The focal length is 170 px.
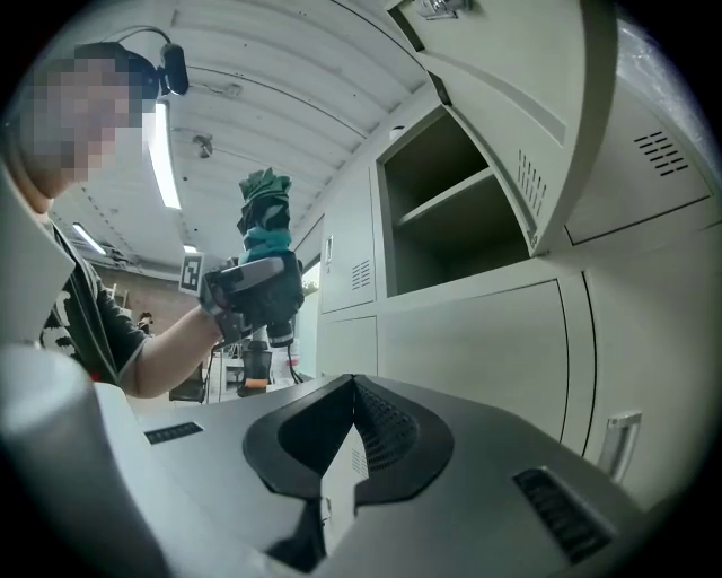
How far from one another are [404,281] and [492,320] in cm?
21.8

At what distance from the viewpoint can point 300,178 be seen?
5.160ft

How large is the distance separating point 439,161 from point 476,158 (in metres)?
0.118

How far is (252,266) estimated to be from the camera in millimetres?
202

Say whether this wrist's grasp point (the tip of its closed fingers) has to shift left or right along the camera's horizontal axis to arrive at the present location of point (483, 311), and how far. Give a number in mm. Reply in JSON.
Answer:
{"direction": "right", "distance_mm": 161}

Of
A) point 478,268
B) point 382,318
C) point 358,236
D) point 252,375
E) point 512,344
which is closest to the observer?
point 512,344

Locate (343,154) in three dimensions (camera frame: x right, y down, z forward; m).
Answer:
(-0.168, -1.257, 1.345)

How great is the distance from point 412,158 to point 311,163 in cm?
144.4

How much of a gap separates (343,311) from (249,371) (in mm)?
2817

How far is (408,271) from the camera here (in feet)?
1.326

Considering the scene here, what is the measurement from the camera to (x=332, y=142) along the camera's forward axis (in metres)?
1.226

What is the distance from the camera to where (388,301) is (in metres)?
0.326

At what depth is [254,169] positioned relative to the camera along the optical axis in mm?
1362

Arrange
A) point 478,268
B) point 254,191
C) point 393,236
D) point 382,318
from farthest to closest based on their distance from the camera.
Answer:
1. point 478,268
2. point 393,236
3. point 382,318
4. point 254,191

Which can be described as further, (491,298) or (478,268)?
(478,268)

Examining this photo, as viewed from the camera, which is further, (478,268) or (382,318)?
(478,268)

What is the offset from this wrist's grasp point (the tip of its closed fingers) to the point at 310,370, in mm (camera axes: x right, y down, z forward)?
(-717, 1112, 2145)

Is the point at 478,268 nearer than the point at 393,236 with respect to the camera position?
No

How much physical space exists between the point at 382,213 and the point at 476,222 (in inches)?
9.88

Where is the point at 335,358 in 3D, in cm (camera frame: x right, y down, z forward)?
(-7.1, 18.9, 44.4)

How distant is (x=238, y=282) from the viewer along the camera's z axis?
7.93 inches

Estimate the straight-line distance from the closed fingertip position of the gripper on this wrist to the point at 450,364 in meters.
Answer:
0.172

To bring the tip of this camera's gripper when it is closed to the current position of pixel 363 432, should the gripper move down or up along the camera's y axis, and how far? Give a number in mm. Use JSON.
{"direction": "down", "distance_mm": 34}

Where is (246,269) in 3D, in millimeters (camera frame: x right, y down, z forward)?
(-152, -26, 201)

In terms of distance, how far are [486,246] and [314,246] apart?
7.408 feet

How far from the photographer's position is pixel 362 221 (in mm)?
448

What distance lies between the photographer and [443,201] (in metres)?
0.323
